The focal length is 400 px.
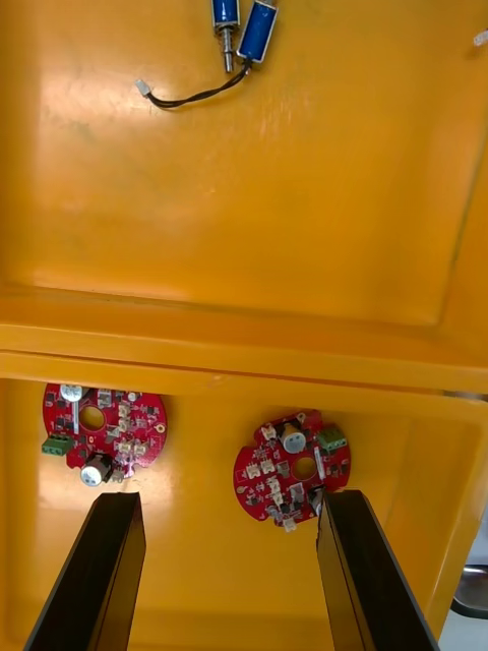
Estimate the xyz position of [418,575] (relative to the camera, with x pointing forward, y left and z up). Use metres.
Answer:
(0.276, -0.129, -0.182)

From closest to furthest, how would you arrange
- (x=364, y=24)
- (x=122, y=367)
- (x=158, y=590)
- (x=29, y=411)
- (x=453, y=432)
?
(x=122, y=367) < (x=364, y=24) < (x=453, y=432) < (x=29, y=411) < (x=158, y=590)

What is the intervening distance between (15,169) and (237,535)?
12.13 inches

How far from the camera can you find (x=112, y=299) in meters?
0.265

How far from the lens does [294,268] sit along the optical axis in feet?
0.874

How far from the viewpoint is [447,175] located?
255 millimetres

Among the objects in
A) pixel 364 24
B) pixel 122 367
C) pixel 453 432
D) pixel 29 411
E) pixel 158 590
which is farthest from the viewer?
pixel 158 590

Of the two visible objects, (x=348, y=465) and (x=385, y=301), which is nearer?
(x=385, y=301)

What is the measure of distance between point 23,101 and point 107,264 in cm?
10.6

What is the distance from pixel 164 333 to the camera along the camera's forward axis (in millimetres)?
218

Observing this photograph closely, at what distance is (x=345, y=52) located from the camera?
235mm

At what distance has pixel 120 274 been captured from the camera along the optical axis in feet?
0.863

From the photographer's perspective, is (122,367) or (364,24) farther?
(364,24)

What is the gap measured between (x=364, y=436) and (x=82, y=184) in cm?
26.4

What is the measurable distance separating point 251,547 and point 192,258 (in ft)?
0.775

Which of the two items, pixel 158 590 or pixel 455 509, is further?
pixel 158 590

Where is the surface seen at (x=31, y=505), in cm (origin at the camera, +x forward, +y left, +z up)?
(30.6, 15.7, -14.7)

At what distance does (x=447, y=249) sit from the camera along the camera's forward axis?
26.7 cm

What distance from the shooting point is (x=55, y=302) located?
0.246 m

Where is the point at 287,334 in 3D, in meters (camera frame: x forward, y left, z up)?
(0.240, -0.032, -0.011)

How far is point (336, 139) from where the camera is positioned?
247mm

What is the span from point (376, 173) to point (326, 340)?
4.42 inches

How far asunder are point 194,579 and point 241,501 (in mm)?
97
